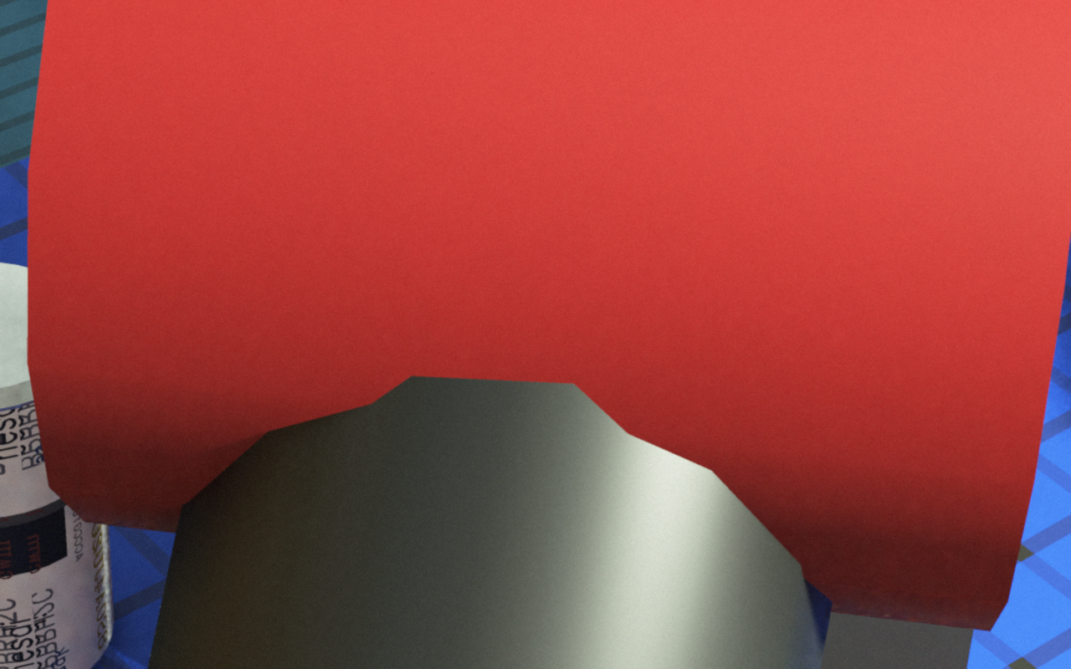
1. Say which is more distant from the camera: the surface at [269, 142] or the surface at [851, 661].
The surface at [851, 661].
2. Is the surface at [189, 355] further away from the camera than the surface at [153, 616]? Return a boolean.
False
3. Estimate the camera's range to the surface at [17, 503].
0.923 m.
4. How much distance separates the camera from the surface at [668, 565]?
0.352 m.
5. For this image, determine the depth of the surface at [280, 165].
0.345 m.
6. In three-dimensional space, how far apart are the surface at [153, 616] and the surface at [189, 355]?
0.664 m.
